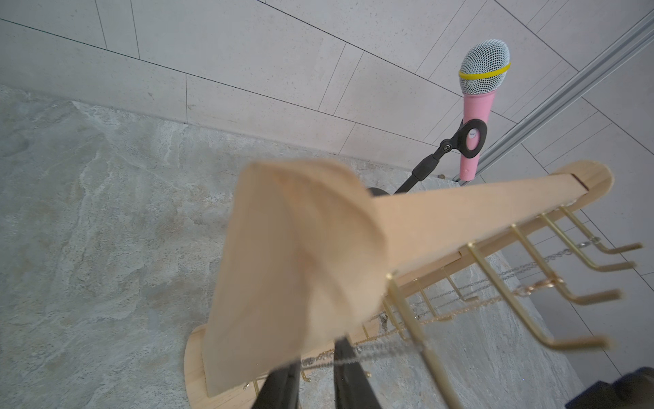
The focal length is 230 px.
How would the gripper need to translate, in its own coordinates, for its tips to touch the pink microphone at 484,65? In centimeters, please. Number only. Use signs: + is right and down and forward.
[19.3, -11.2, 24.5]

